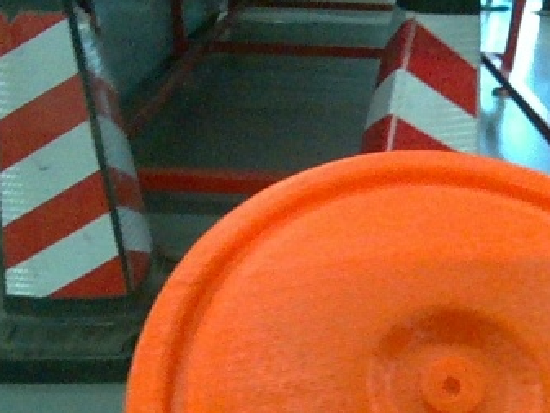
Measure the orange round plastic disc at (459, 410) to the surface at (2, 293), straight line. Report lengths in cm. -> 109.7
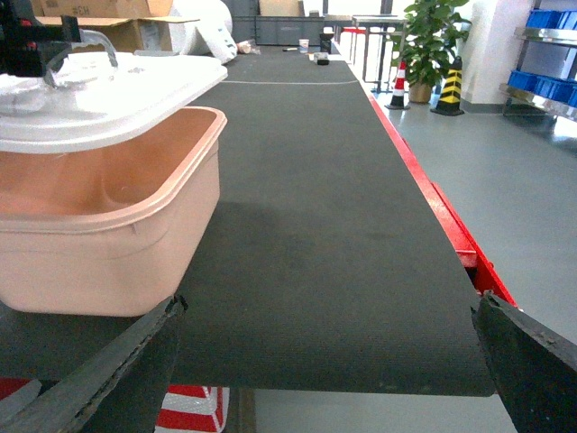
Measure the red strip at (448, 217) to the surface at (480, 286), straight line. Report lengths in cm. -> 13.9
